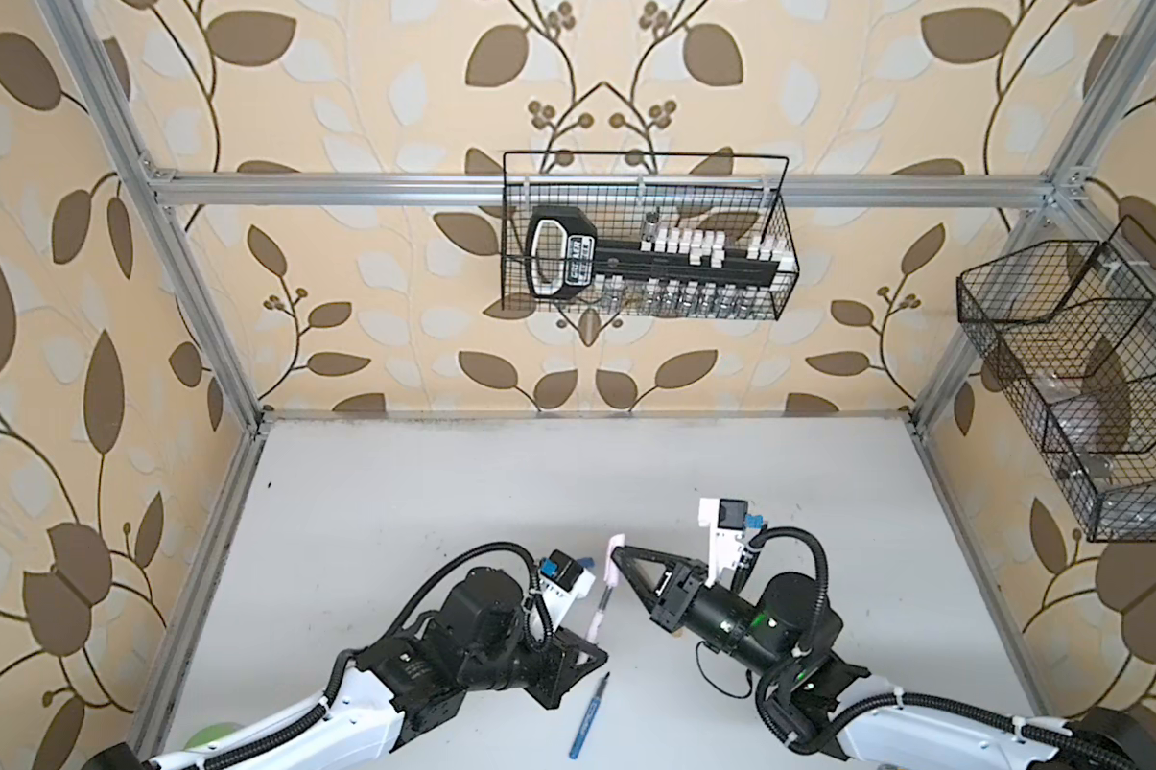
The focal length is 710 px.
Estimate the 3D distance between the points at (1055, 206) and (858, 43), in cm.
35.5
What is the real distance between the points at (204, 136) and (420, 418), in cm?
51.4
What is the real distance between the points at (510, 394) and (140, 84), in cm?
65.3
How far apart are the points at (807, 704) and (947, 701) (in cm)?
12.4
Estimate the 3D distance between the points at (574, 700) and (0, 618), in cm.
63.5
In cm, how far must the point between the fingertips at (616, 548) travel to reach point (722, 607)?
12.9
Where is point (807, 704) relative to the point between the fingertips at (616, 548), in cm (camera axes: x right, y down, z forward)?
15.9, 13.0, -12.5
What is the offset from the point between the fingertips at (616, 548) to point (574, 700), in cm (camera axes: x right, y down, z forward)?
-3.9, 20.8, 14.3
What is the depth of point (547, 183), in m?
0.91
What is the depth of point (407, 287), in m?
1.06
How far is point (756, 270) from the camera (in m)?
0.84
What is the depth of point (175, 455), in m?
1.05
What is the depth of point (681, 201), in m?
0.93
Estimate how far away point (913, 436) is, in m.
1.22
